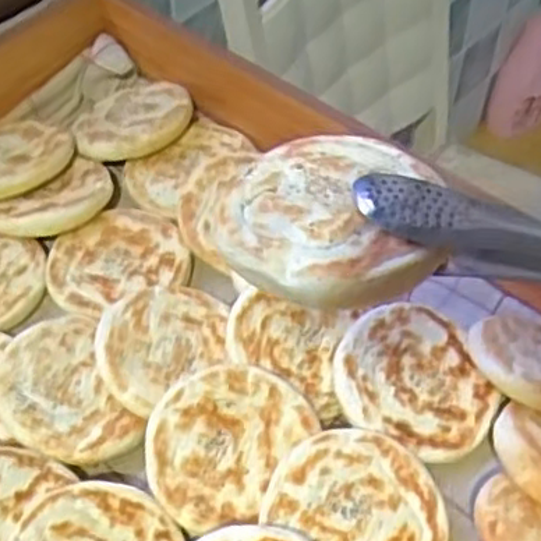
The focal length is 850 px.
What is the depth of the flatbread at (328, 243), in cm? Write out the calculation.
Endpoints: (218, 253), (442, 253)
Physical size ≈ 11.5 cm
Apparent size = 442 - 218 = 224 px
Depth = focal length * physical size / apparent size = 850 * 11.5 / 224 = 43.6 cm
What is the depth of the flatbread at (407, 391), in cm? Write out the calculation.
Endpoints: (339, 342), (493, 420)
Physical size ≈ 13.0 cm
Apparent size = sqrt((493 - 339)^2 + (420 - 342)^2) = 173 px
Depth = focal length * physical size / apparent size = 850 * 13.0 / 173 = 63.9 cm
